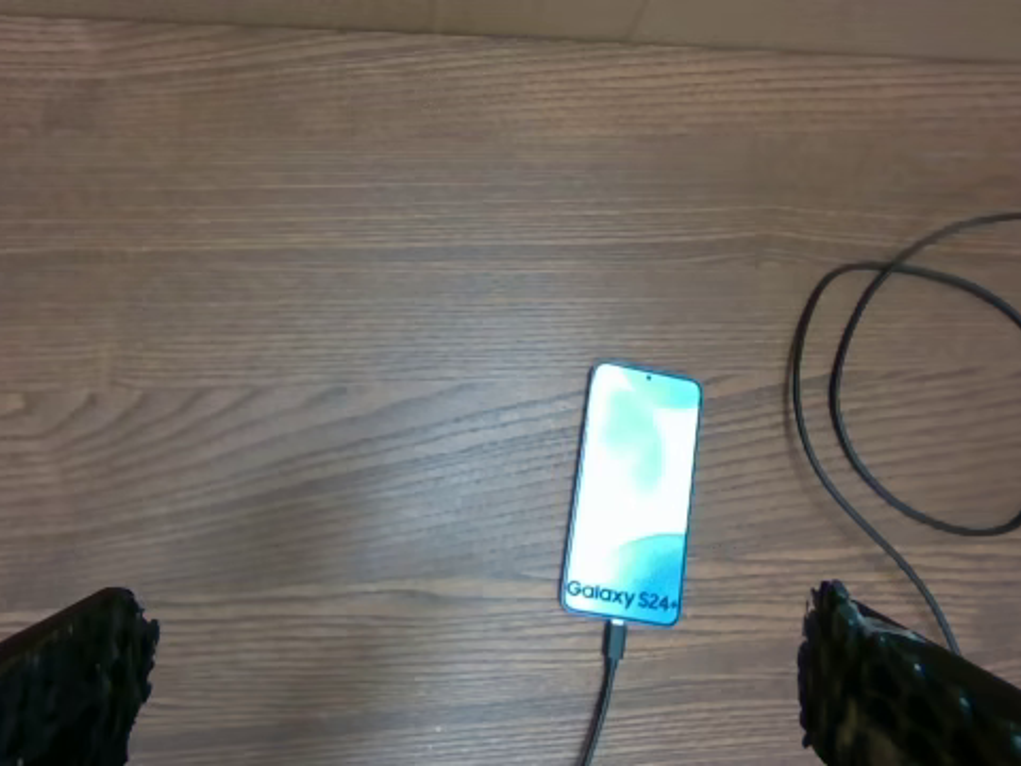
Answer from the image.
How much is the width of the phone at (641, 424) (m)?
0.076 m
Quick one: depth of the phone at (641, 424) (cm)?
44.6 cm
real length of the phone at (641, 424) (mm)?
157 mm
